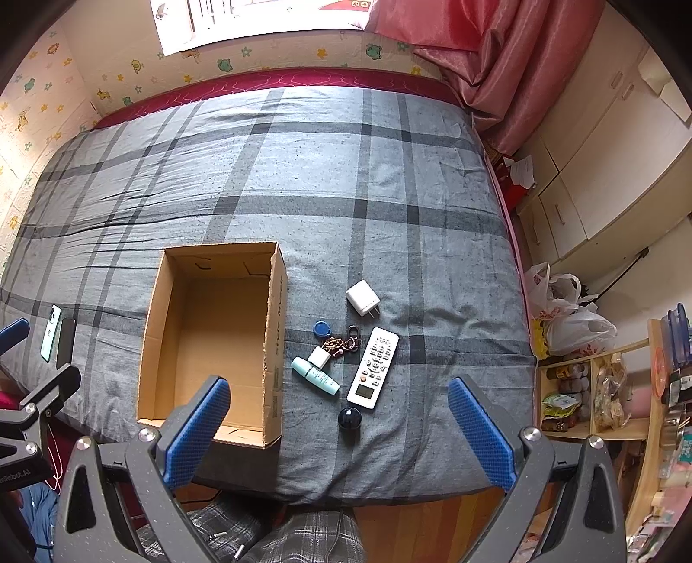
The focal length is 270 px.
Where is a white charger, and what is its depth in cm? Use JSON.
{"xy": [362, 300], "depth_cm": 46.4}
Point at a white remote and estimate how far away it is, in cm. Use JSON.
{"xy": [373, 366], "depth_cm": 43.2}
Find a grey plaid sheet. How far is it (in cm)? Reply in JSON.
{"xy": [346, 182], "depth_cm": 57.6}
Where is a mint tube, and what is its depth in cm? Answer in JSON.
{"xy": [315, 374], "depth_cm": 41.8}
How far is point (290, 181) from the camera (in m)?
0.57
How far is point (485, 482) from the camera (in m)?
0.36
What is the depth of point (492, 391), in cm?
41.3
